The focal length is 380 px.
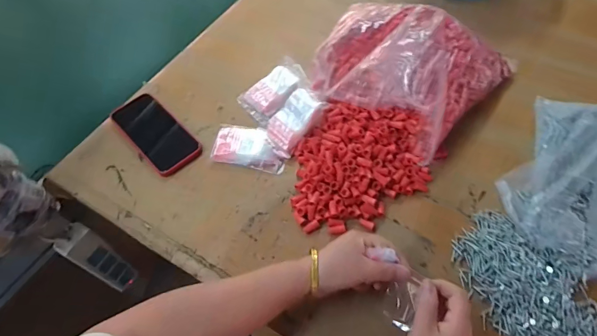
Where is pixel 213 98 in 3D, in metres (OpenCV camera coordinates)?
(-0.153, -0.126, 0.688)

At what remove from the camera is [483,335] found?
0.462m

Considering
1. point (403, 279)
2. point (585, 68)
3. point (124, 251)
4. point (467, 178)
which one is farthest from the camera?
point (124, 251)

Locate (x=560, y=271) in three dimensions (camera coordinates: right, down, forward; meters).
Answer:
(0.334, 0.133, 0.487)

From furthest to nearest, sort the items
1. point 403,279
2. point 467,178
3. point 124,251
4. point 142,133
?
point 124,251, point 142,133, point 467,178, point 403,279

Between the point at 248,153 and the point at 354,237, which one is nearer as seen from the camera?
the point at 354,237

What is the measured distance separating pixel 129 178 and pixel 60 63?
1007 mm

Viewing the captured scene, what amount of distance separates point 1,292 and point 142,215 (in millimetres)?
308

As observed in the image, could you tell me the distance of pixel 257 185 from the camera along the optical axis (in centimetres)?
58.4

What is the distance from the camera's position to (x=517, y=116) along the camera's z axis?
0.691 meters

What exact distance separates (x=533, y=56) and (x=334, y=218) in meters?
0.561

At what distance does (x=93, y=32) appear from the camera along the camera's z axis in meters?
1.375

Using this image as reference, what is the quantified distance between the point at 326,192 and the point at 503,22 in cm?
56.4

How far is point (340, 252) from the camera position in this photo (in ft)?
1.487

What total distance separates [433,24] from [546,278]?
40.1 cm

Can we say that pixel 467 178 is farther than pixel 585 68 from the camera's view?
No

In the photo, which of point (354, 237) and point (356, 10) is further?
point (356, 10)

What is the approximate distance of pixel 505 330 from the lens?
1.510 ft

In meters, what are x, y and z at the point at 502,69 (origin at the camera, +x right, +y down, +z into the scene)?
(0.351, -0.170, 0.658)

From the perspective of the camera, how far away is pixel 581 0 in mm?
724

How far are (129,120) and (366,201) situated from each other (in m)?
0.420

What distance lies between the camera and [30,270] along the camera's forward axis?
0.673m

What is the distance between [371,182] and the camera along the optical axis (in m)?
0.553
